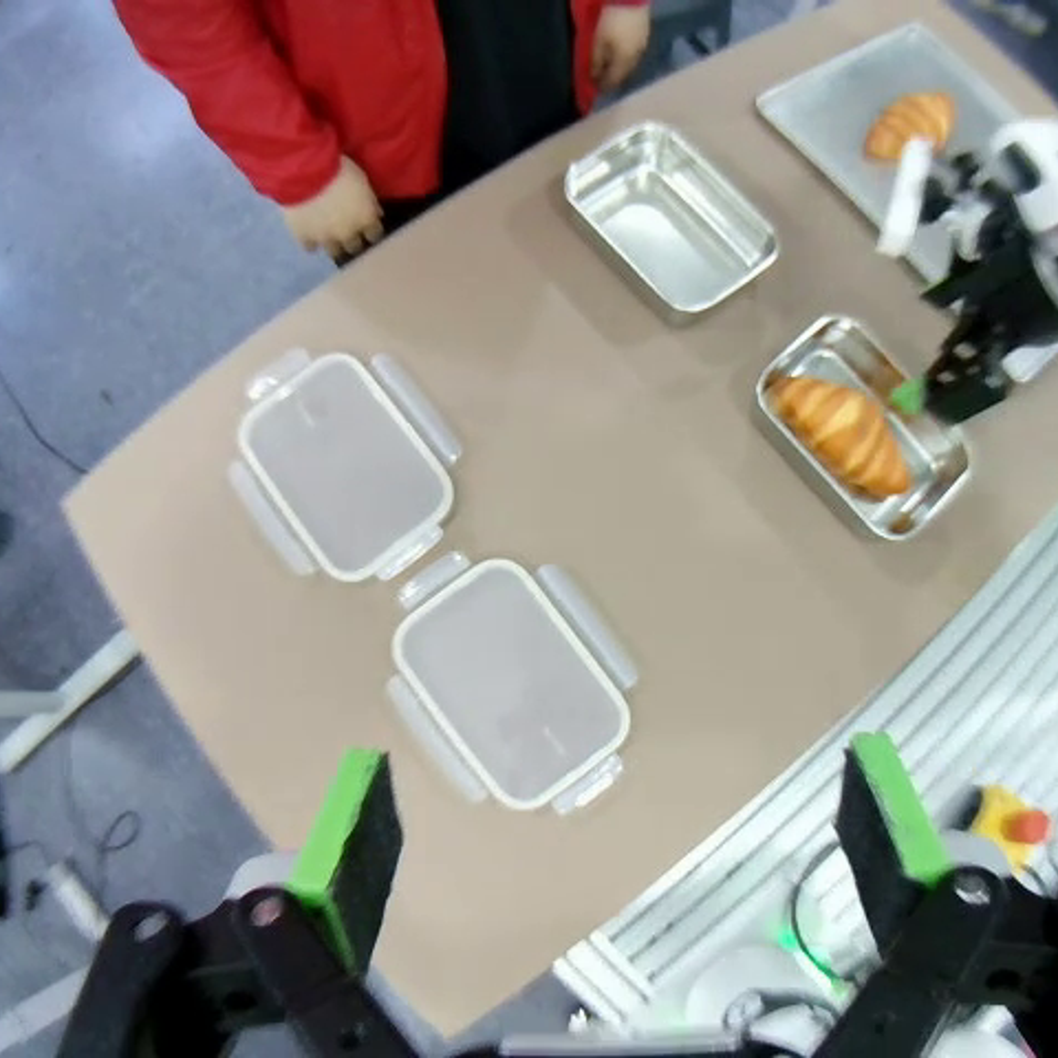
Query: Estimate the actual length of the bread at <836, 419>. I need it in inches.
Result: 5 inches.
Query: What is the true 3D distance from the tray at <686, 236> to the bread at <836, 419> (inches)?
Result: 9 inches.
